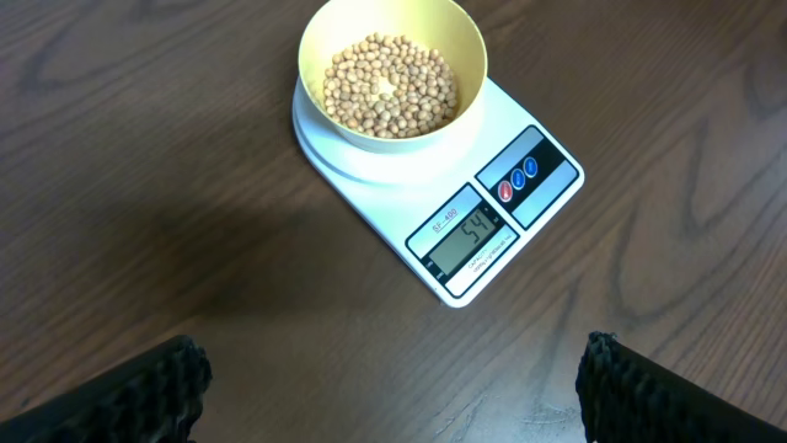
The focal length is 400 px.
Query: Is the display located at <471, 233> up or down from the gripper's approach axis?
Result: Move the gripper down.
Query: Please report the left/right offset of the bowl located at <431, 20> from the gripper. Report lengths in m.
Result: Something like 0.025 metres to the right.
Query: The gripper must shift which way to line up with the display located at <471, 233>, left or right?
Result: Hmm, right.
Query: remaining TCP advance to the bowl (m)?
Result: Close to 0.245 metres.
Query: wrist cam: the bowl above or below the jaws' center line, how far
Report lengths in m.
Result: 0.076 metres up relative to the gripper axis.
